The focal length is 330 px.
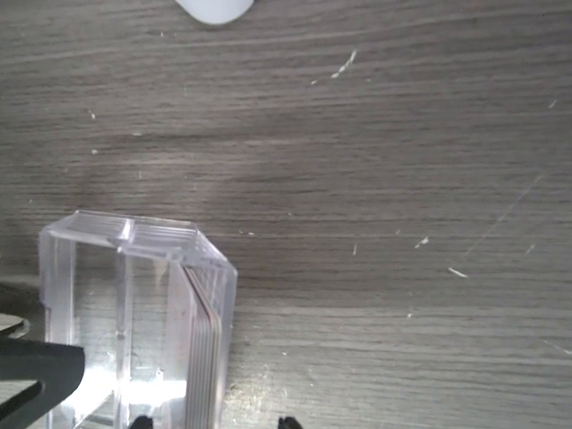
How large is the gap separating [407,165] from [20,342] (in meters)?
0.15

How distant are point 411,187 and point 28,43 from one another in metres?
0.17

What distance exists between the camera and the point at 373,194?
141mm

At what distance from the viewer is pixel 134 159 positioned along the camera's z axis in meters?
0.14

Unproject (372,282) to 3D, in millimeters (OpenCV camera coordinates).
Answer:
(34, 27, 143)

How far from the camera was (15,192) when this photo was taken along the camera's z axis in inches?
5.38

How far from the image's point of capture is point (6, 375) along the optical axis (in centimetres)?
7.9

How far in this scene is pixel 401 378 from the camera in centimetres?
14.6

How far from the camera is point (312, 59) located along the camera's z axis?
137mm

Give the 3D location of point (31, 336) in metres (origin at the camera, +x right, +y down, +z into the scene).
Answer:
(-0.109, 0.049, 0.119)

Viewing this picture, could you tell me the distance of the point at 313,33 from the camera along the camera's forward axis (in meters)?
0.14

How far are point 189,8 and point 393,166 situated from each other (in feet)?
0.33

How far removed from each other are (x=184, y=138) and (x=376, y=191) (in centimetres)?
8.1

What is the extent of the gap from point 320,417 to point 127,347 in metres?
0.09

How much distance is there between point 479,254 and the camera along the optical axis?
0.14 meters

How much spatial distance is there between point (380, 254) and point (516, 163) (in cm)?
5.6

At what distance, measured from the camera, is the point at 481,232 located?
0.468ft

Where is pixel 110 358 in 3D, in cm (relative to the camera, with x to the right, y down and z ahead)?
(-8.4, 6.5, 13.9)
